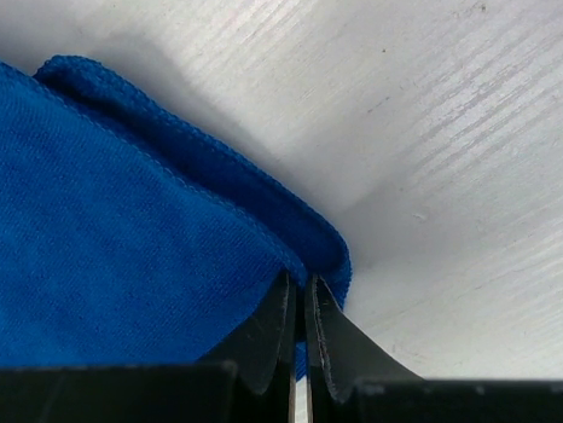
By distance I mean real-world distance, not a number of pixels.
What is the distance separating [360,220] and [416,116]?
0.035m

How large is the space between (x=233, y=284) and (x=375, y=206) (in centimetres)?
5.2

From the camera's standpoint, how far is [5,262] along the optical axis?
0.166m

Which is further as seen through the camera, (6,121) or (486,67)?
(6,121)

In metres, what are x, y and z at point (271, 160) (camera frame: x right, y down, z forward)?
(-0.003, -0.015, 0.140)

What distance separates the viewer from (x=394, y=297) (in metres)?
0.153

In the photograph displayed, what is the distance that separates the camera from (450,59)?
122 mm

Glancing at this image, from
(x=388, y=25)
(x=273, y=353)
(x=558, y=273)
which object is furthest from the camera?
(x=558, y=273)

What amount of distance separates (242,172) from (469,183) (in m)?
0.065

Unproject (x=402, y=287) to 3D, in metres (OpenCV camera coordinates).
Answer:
(0.039, 0.024, 0.151)

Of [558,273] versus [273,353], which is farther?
[558,273]

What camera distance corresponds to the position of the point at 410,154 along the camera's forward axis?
0.436ft

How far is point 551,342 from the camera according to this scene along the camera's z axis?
15.1 cm

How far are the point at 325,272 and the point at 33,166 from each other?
0.095 m

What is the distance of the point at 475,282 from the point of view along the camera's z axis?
0.146 metres

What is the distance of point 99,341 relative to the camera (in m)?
0.175

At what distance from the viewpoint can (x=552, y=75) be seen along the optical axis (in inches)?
4.68

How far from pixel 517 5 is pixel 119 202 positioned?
123mm

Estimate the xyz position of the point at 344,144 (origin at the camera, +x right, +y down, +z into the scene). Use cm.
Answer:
(1.8, -1.9, 13.5)

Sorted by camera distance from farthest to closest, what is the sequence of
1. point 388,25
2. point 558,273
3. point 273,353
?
point 558,273 → point 388,25 → point 273,353

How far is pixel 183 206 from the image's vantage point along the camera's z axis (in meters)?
0.145

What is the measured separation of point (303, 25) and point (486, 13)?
4.5cm

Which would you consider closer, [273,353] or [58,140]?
[273,353]
